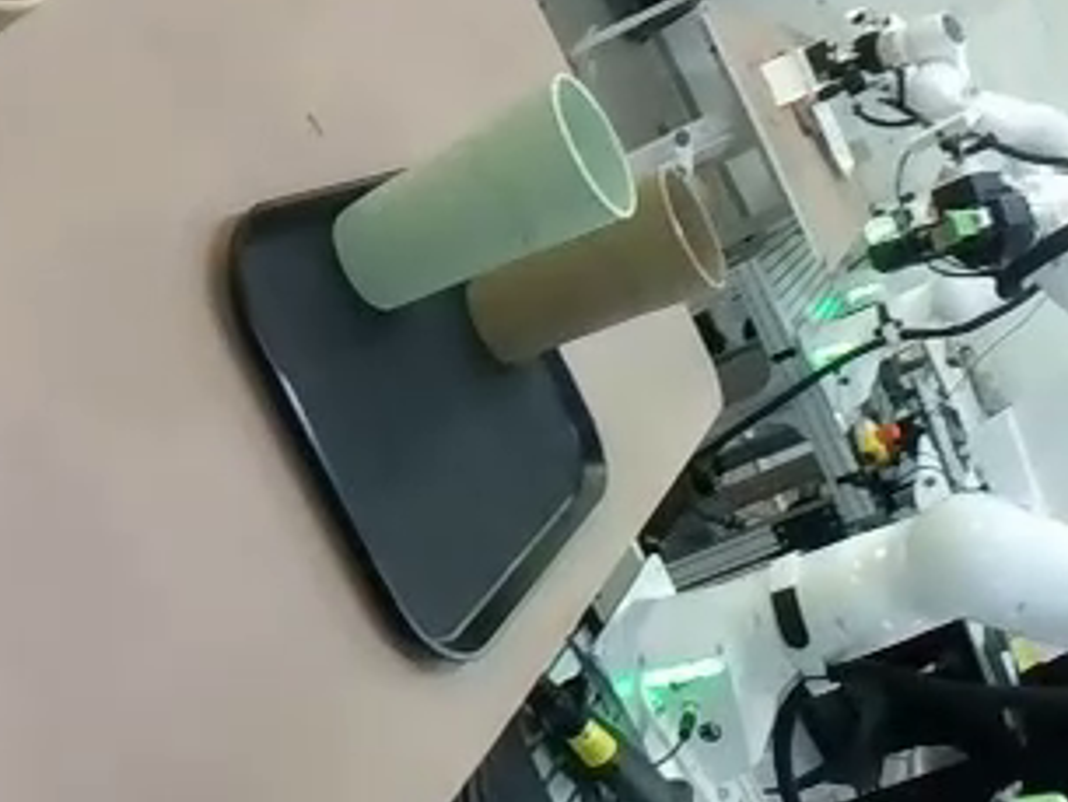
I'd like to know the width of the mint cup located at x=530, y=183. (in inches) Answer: It measures about 2.7 in.
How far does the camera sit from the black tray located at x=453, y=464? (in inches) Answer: 29.1 in.
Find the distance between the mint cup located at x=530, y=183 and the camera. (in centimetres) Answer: The camera is 64.8 cm from the mint cup located at x=530, y=183.
